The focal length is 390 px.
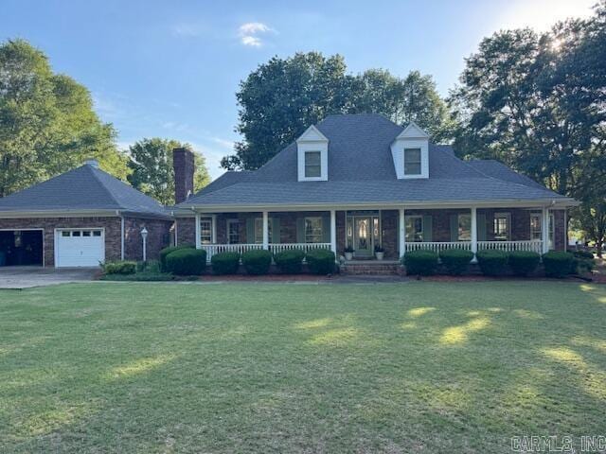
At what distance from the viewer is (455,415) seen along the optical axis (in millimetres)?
3539

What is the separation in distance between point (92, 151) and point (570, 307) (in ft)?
117

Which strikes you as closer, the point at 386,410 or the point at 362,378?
the point at 386,410

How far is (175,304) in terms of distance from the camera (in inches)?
373

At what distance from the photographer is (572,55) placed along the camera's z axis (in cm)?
1875

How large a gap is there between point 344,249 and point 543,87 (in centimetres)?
1341

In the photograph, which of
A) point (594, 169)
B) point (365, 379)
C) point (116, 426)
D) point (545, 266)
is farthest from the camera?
point (594, 169)

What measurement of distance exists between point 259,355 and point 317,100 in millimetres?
26788

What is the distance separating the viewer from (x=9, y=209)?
62.1 feet

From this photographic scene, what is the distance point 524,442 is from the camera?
10.3 feet

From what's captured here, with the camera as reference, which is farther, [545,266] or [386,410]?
[545,266]

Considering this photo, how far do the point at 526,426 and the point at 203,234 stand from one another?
59.7ft

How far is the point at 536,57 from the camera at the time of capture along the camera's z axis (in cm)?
2398

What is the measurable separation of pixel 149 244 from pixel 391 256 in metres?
13.2

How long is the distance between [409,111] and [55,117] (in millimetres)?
28613

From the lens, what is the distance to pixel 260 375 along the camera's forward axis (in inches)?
180

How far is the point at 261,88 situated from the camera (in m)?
29.4

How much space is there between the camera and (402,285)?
42.4 ft

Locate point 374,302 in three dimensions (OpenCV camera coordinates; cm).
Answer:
(177, 186, 962)

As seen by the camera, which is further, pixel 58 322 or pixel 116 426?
pixel 58 322

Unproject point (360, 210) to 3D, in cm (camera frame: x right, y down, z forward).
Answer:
(259, -75, 1756)

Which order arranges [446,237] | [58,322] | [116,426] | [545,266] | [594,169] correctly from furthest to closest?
[594,169] > [446,237] > [545,266] > [58,322] > [116,426]

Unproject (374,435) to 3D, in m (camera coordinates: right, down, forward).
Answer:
(0.59, 1.73, 3.22)
